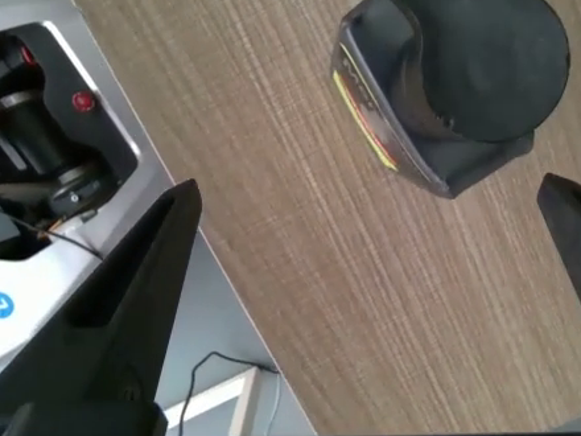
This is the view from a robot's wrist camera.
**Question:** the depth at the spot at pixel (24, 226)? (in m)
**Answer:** The camera is 0.910 m from the spot at pixel (24, 226).

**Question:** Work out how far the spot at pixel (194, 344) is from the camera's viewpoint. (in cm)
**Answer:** Looks like 106.2 cm.

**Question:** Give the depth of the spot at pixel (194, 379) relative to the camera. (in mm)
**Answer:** About 1077 mm from the camera.

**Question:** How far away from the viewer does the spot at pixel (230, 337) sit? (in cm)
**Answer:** It's 105.3 cm away.

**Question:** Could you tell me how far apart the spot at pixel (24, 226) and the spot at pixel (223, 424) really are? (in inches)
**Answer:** I'd say 25.3 in.

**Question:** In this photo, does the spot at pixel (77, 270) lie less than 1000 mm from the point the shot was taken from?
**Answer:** yes

